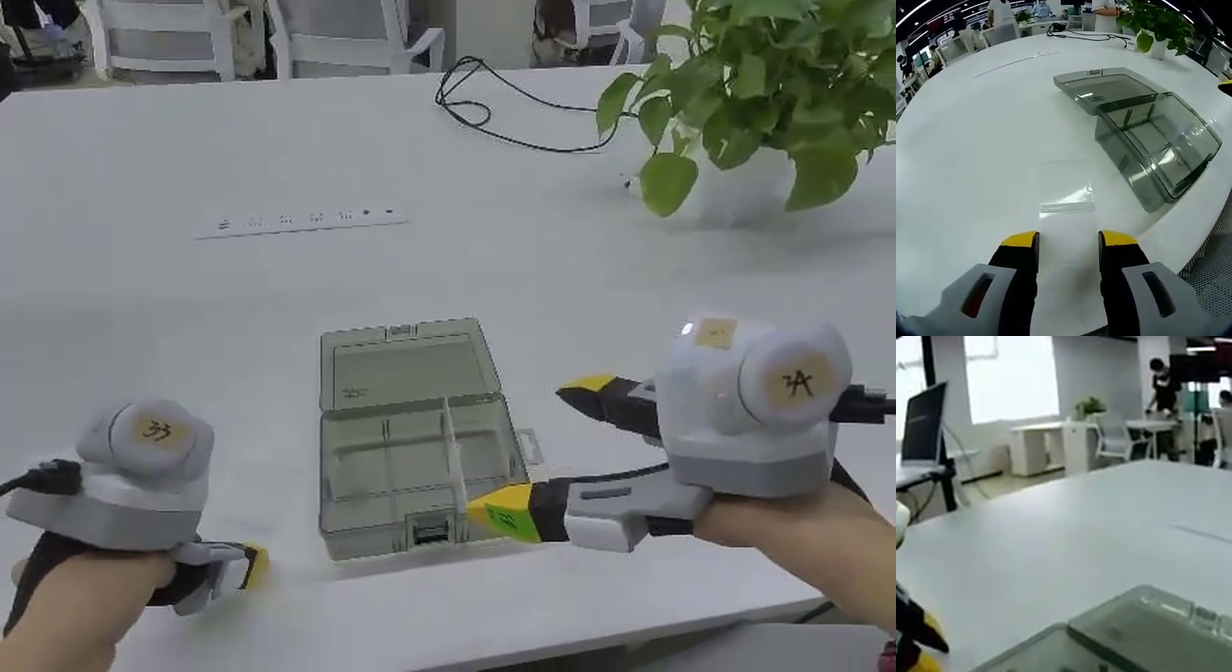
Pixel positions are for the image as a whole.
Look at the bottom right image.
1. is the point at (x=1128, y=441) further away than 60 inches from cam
yes
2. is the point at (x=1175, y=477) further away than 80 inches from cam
no
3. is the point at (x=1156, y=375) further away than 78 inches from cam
yes
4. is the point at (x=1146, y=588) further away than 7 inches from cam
yes
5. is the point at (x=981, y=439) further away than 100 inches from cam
yes
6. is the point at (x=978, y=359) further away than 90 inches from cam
yes
